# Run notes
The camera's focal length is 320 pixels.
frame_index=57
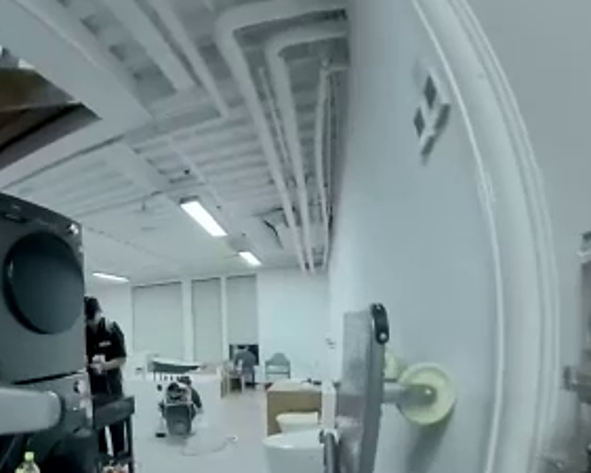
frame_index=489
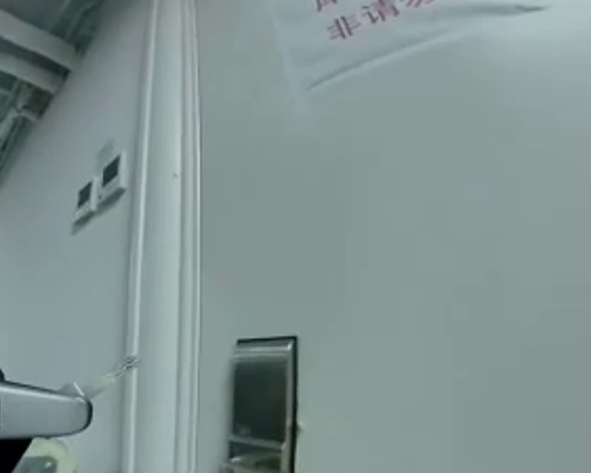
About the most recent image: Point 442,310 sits 0.26 m from the camera.
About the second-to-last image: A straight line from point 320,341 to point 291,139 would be 3.90 m long.
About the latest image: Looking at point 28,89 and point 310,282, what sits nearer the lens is point 310,282.
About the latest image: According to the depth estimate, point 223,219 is 0.40 m from the camera.
